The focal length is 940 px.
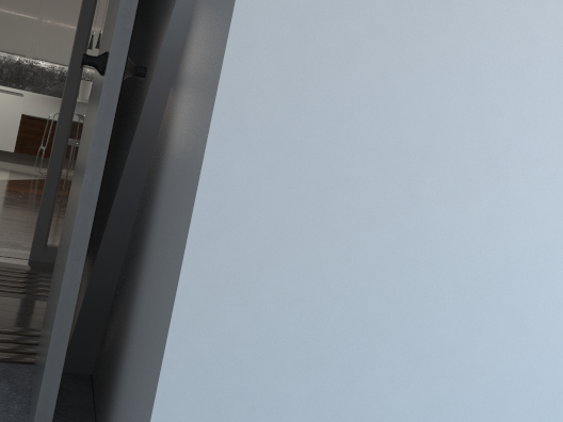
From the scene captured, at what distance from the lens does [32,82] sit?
13625mm

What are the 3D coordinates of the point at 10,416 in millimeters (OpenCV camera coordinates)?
(-725, 547, 2626)

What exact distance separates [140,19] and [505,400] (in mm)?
1664

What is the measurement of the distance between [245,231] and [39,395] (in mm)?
822

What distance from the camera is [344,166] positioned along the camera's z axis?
5.73 ft

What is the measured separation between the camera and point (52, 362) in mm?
2247

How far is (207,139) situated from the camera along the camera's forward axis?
1.68 m

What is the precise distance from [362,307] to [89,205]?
0.77 m

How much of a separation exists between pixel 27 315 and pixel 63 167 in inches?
60.8

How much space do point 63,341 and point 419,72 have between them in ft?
3.50

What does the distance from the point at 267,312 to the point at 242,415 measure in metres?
0.19

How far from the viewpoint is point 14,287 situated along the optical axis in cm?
442

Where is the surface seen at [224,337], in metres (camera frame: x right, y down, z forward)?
(-0.10, 0.23, 1.72)

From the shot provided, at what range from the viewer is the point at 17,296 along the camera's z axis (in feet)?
13.8

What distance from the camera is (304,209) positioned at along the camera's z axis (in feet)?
5.69

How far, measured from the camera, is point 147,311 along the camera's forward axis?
2.05 meters

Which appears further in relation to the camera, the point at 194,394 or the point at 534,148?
the point at 534,148

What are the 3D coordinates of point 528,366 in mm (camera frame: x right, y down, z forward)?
(496, 311, 1884)

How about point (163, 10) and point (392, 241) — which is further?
point (163, 10)

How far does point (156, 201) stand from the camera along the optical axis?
2.29 m

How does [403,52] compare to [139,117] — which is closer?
[403,52]

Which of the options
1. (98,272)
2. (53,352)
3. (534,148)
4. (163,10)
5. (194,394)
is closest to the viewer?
(194,394)

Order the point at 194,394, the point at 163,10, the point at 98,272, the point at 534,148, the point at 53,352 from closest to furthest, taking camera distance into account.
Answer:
the point at 194,394
the point at 534,148
the point at 53,352
the point at 163,10
the point at 98,272
